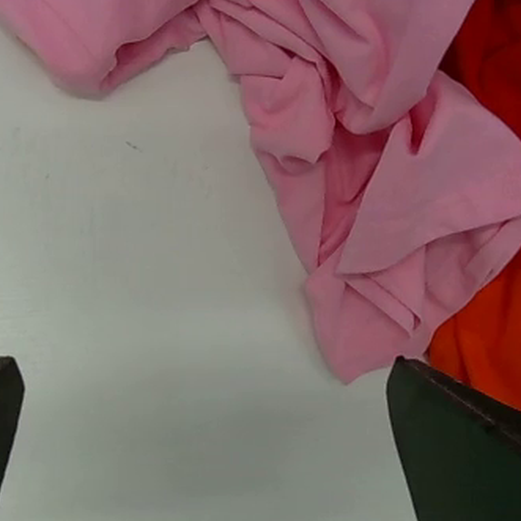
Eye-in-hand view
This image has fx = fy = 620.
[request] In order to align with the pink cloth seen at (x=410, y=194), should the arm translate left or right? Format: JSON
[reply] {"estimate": "right"}
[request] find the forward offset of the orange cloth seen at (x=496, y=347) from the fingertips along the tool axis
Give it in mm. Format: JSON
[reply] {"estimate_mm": 147}
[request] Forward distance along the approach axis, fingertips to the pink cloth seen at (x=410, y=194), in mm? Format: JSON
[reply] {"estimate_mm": 158}
